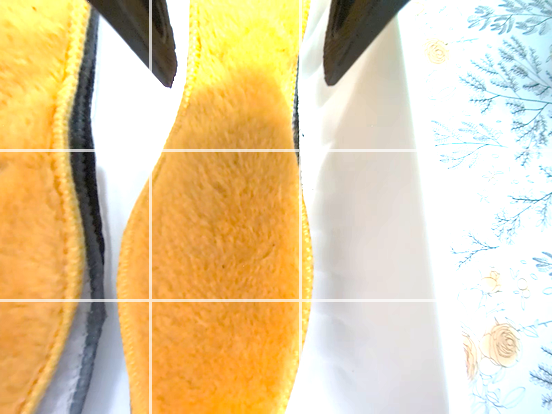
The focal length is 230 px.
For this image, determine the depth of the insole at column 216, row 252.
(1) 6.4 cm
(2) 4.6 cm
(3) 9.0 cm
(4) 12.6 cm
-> 3
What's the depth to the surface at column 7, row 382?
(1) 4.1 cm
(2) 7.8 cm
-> 2
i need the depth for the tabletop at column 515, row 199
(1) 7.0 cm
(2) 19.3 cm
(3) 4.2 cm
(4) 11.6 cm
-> 2
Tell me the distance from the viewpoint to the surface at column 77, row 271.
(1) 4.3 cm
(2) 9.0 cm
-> 2
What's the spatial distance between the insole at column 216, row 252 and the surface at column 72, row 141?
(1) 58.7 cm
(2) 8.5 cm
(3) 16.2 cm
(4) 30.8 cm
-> 2
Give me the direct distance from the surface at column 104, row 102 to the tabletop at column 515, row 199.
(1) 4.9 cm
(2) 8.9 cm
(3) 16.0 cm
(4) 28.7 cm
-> 4
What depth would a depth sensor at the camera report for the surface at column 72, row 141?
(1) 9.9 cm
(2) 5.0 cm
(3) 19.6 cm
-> 1
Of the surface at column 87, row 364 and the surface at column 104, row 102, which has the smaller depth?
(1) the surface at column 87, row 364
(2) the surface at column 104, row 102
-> 1
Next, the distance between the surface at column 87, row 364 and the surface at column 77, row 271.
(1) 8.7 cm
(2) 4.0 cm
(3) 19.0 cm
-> 2
